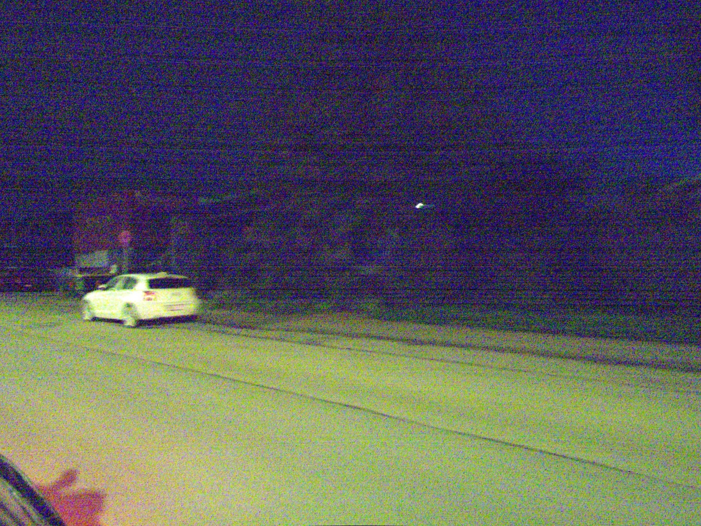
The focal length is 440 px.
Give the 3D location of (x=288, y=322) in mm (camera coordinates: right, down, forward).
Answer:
(-1674, 1579, 11969)

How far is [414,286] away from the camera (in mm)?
11111

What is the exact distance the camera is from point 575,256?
14.5 meters

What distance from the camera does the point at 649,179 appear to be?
19.2 meters

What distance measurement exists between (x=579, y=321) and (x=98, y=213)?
119 ft

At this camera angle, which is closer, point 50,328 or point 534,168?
point 50,328

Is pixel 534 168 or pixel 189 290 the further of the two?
pixel 534 168

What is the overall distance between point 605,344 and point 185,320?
10.8 m

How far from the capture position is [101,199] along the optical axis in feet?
113

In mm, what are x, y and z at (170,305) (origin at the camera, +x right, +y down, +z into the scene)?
(-4788, 1088, 11774)

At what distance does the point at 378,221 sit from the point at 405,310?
304 cm

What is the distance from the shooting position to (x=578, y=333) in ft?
27.2

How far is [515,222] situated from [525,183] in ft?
7.04

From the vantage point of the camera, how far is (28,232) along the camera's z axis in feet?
206

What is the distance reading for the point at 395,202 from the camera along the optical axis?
12.6 metres

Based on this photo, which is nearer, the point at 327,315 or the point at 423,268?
the point at 423,268

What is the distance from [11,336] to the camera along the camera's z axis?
11.0 m

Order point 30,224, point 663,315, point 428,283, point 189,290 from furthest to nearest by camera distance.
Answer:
1. point 30,224
2. point 189,290
3. point 428,283
4. point 663,315

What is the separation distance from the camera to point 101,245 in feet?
114

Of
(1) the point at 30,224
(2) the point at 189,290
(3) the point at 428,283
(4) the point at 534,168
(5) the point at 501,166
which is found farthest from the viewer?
(1) the point at 30,224

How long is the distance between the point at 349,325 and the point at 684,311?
22.8 ft

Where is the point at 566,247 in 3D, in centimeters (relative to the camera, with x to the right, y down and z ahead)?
(736, -50, 1470)

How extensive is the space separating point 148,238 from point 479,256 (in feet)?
83.6
